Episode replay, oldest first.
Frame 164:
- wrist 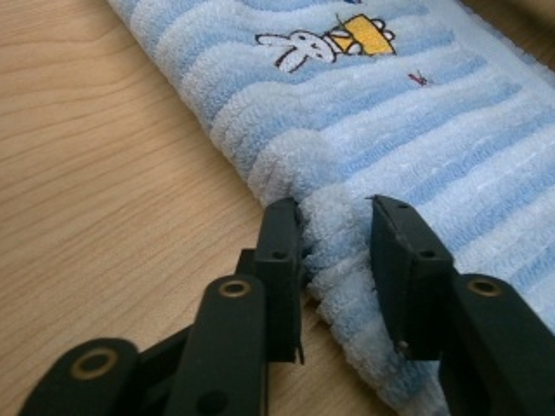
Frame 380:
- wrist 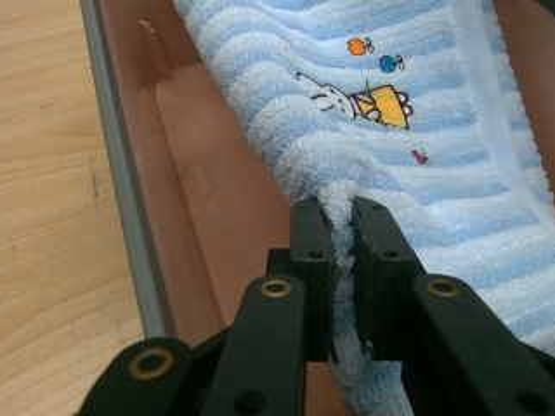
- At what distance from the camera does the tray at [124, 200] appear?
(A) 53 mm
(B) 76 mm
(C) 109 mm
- (C) 109 mm
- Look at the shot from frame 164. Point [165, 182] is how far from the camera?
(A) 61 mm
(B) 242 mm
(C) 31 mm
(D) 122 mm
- (D) 122 mm
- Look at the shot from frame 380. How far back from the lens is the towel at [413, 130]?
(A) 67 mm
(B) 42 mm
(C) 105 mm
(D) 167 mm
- (D) 167 mm
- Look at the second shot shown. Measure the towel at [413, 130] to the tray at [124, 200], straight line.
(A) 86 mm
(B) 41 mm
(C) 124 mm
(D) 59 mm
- (C) 124 mm
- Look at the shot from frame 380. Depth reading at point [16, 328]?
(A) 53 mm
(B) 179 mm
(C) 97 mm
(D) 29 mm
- (B) 179 mm
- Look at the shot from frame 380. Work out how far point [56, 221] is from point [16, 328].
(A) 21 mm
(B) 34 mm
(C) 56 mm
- (C) 56 mm
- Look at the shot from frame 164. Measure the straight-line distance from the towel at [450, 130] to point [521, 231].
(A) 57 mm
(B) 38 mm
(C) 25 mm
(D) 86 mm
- (B) 38 mm
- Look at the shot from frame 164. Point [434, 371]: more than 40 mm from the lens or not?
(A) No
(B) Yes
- (B) Yes
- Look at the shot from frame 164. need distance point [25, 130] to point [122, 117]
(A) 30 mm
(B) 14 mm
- (A) 30 mm
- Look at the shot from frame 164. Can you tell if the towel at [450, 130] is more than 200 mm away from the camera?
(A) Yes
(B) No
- (B) No
